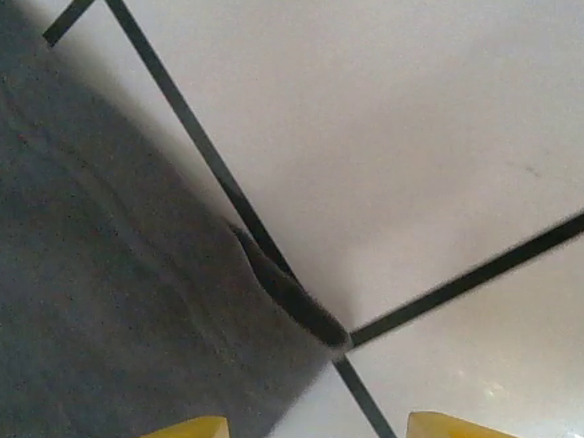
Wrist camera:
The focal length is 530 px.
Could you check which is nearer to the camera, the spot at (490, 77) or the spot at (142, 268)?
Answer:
the spot at (490, 77)
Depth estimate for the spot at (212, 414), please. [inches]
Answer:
5.3 inches
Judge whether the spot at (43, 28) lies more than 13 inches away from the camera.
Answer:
no
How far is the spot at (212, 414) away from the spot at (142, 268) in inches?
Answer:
1.6 inches
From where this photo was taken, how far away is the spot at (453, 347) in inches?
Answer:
4.3 inches
